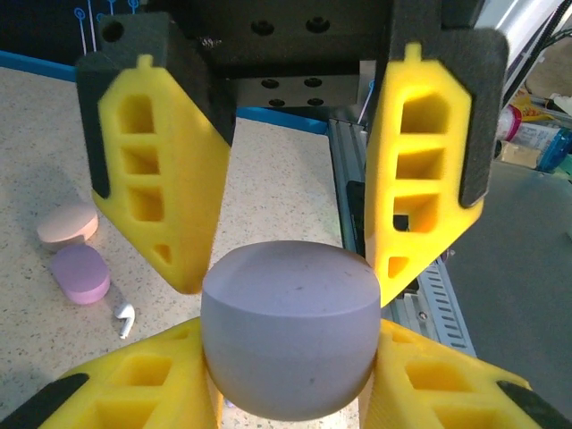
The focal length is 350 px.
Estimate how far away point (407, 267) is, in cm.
8.7
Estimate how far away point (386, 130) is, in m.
0.080
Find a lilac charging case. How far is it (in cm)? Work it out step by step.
Position in the image: (80, 270)
Edge pixels: (65, 246), (98, 300)
Size in the image = √((98 - 65)² + (300 - 246)²) = 63 px
Physical size ≈ 6.1 cm
Distance = focal length × physical size / size in the image = 350 × 6.1 / 63 = 33.9 cm
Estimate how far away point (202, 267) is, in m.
0.110
